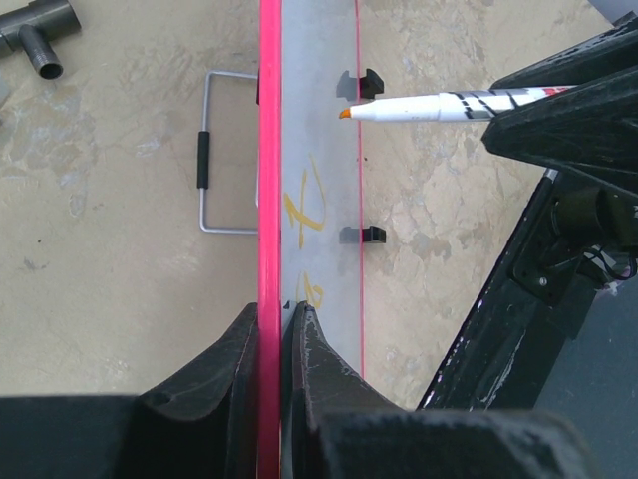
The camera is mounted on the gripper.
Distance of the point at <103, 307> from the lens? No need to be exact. 0.35 m
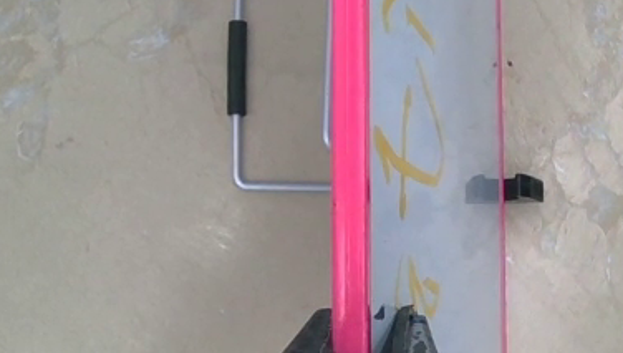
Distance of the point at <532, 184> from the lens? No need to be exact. 0.40 m
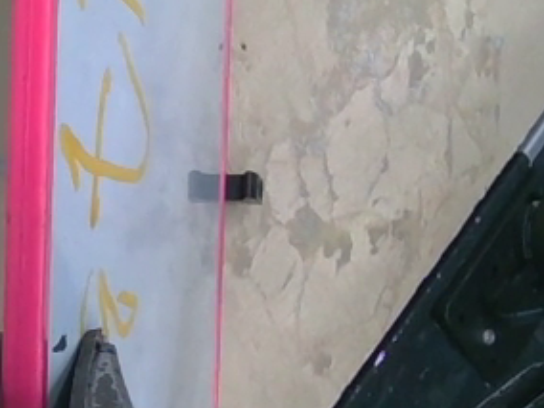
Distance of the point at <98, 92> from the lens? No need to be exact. 0.14 m
